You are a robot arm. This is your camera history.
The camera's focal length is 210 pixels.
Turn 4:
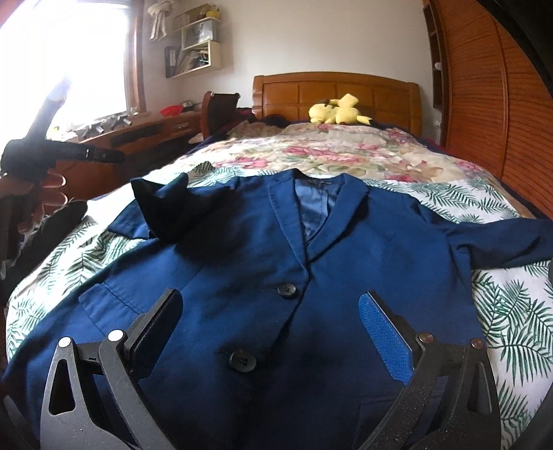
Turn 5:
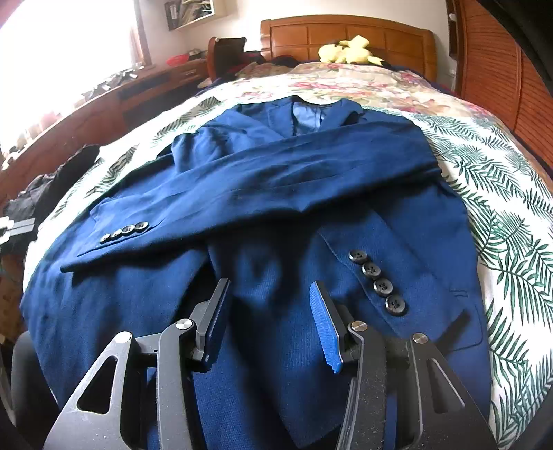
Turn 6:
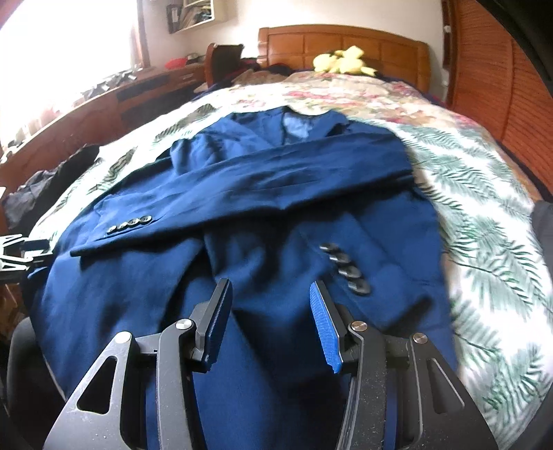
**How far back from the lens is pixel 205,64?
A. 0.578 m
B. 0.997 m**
B.

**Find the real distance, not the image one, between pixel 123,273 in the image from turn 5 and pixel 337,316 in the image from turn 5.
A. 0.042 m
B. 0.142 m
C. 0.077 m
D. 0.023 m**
B.

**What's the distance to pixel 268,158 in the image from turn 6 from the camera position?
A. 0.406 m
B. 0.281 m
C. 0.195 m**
B.

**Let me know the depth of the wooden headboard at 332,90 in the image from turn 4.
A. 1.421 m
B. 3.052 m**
A.

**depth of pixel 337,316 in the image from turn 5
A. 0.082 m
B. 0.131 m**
A.

